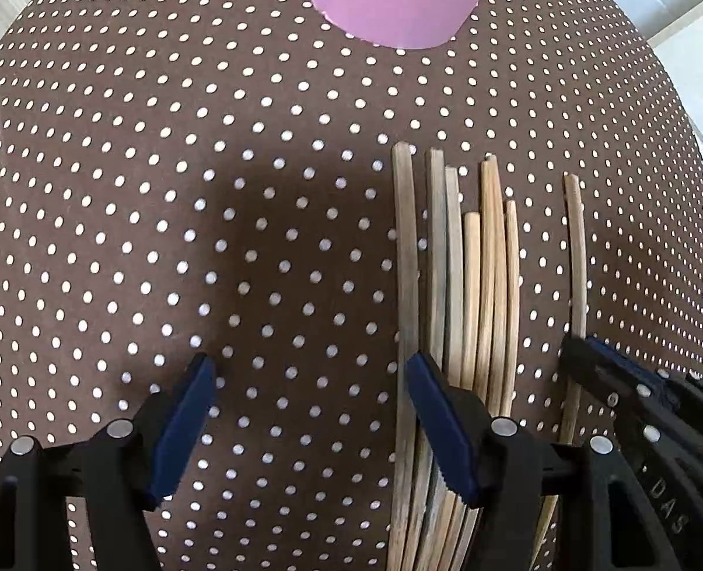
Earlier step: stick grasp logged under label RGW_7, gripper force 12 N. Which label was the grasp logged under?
The grasp was logged under RGW_7.
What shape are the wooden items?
long, thin sticks
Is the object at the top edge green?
no, it's pinkish purple
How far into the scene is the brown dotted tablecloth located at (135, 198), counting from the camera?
109 millimetres
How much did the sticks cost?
The photo can't show what the sticks cost.
